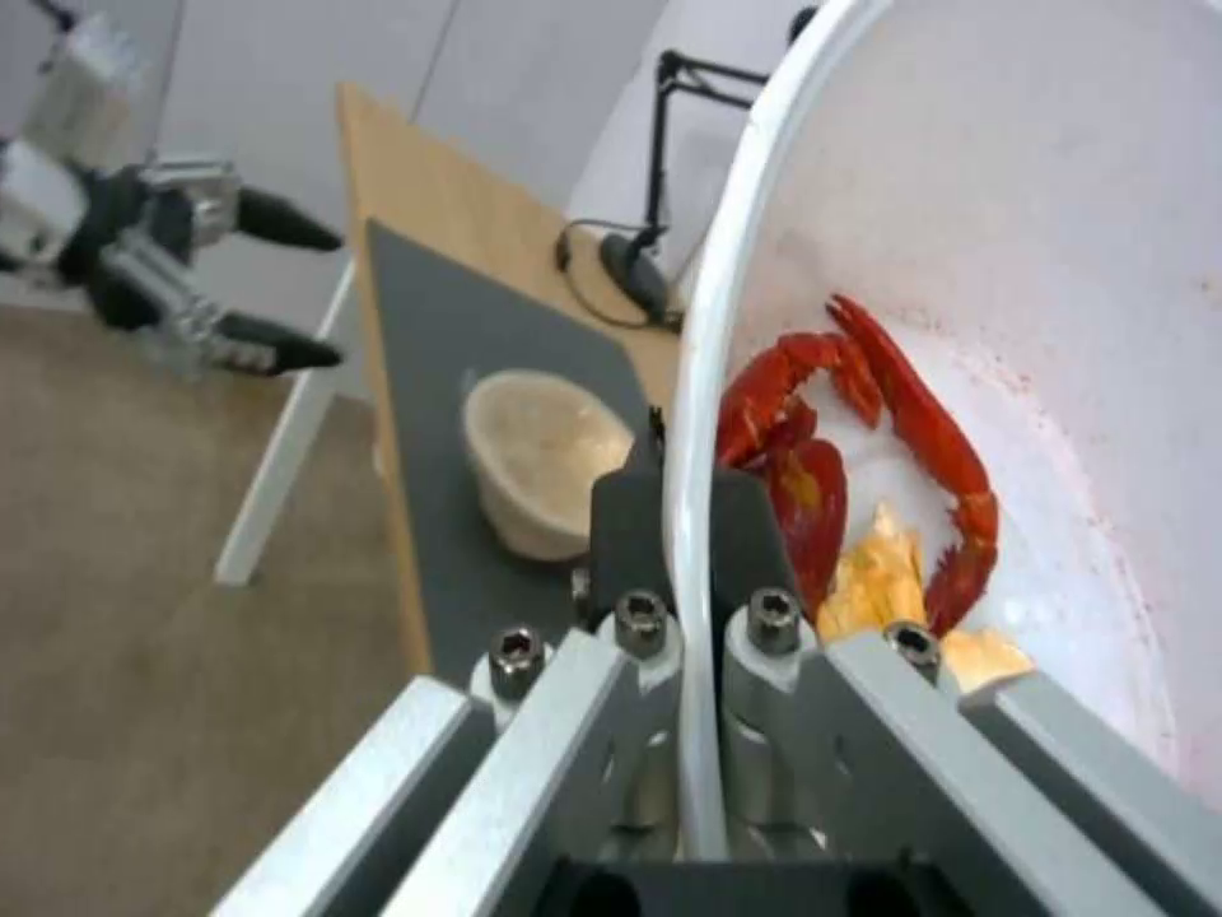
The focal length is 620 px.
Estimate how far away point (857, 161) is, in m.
0.169
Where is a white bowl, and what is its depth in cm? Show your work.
Position in the image: (541, 434)
Endpoints: (499, 537), (566, 380)
Size in the image = √((566 − 499)² + (537 − 380)²) = 171 px
Real size ≈ 15.2 cm
Distance = focal length × real size / size in the image = 620 × 15.2 / 171 = 55.1 cm
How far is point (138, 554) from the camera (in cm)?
107.7
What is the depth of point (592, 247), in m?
1.074
